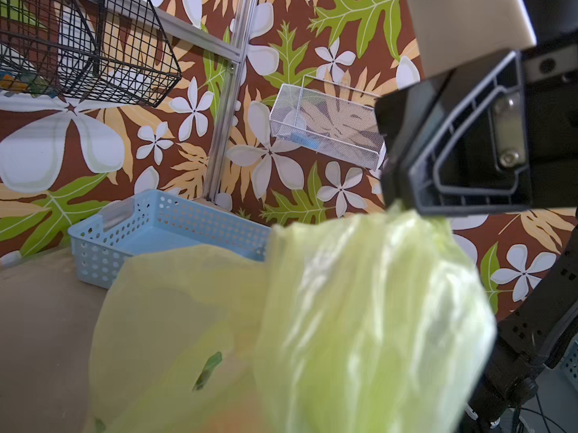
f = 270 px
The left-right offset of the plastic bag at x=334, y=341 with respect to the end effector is 1 mm right.
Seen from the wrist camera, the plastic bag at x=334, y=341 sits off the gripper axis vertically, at 38 mm up.
